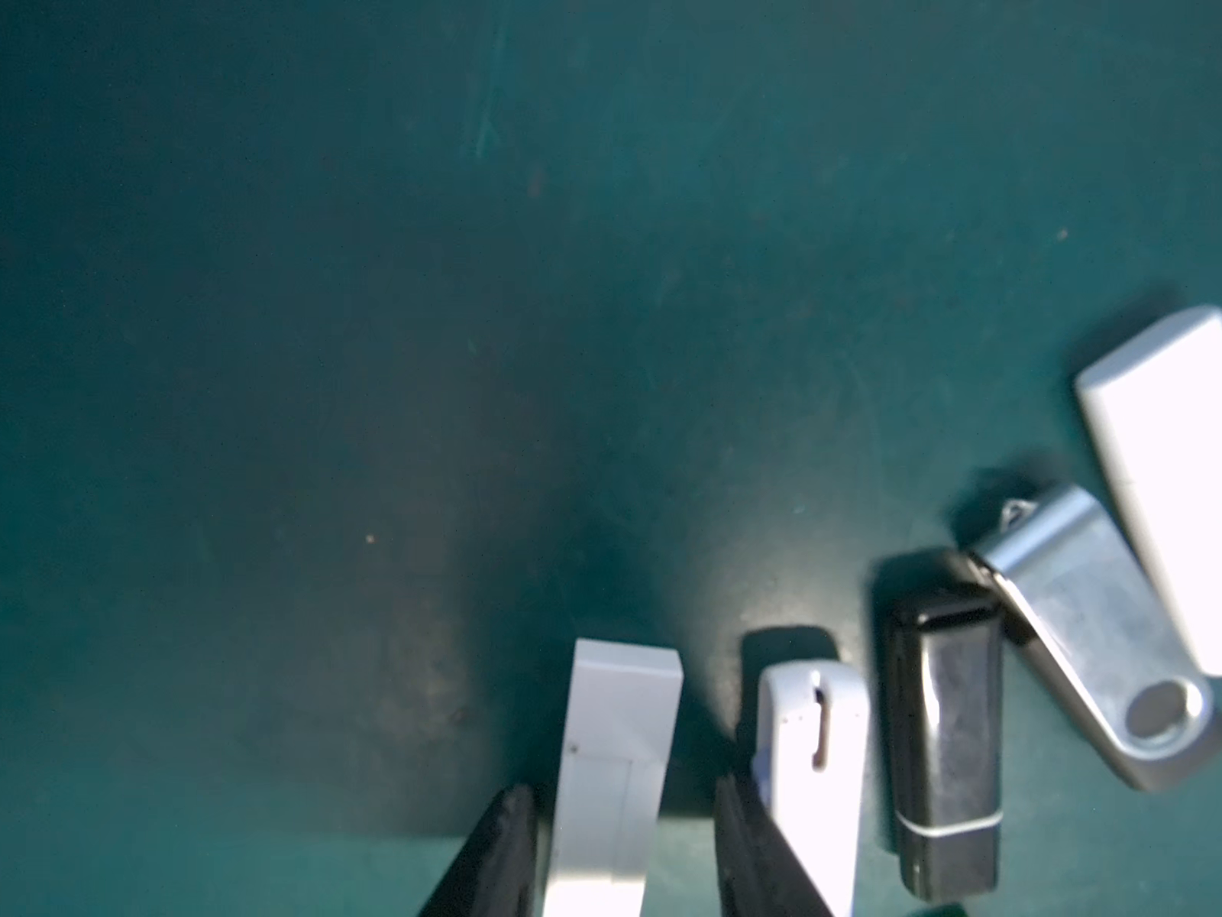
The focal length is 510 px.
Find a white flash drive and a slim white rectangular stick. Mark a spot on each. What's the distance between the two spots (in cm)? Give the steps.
White flash drive: pixel (1168, 403), depth ≈ 7.6 cm
Slim white rectangular stick: pixel (624, 679), depth ≈ 8.0 cm
Gap across the image ≈ 9.0 cm
Depth gap = 8.0 − 7.6 = 0.4 cm
Straight-line distance = √(gap across the image² + depth gap²) = √(9.0² + 0.4²) = 9.0 cm
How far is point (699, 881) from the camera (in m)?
0.100
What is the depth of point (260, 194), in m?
0.069
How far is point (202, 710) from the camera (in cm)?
8.8
